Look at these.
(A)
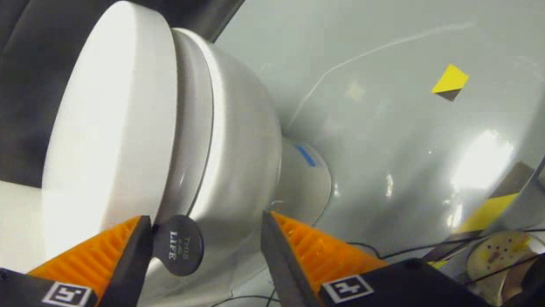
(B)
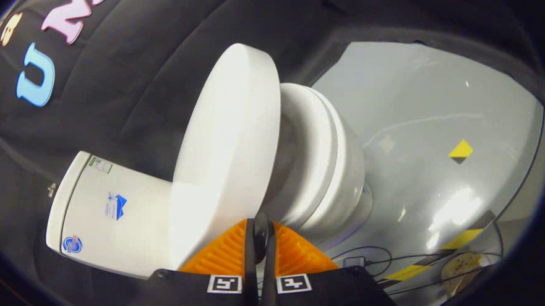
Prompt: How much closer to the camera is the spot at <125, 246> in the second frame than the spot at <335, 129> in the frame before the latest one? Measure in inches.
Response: 7.6 inches

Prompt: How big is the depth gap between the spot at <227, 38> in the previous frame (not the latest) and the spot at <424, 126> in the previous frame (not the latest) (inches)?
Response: ~12.0 inches

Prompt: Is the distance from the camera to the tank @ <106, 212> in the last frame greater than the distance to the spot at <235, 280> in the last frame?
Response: yes

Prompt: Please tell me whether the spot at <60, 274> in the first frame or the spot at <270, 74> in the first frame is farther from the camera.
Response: the spot at <270, 74> in the first frame

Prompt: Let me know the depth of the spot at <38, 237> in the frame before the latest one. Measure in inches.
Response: ~13.1 inches

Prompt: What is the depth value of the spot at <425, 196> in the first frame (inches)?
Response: ~14.3 inches

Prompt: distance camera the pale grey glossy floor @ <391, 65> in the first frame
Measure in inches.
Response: ~16.6 inches

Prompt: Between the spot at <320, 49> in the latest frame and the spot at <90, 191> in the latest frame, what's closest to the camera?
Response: the spot at <90, 191> in the latest frame

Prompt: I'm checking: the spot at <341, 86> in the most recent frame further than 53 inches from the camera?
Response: no

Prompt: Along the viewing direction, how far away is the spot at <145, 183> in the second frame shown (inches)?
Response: ~17.2 inches

